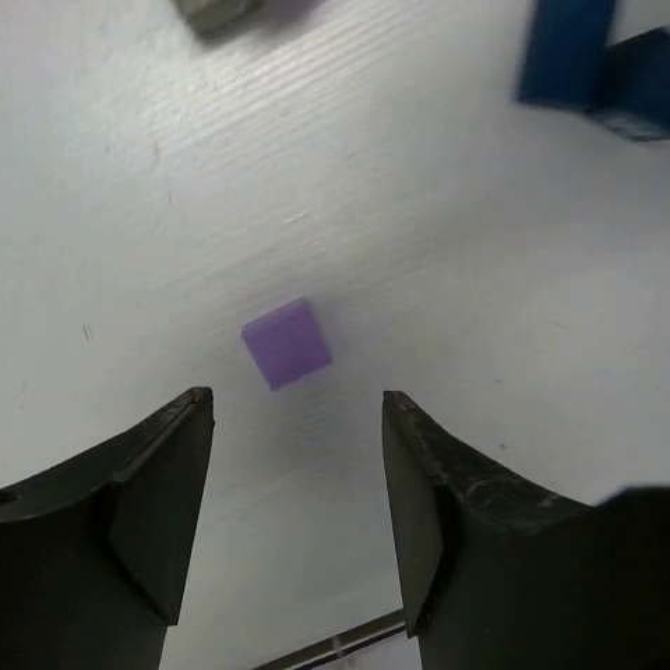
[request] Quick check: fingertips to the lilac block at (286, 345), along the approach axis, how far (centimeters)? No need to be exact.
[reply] Around 6 cm to go.
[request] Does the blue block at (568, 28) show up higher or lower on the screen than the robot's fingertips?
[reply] In the picture, the blue block at (568, 28) appears higher than the robot's fingertips.
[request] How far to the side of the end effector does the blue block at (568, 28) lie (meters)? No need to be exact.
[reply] Roughly 0.10 m to the right.
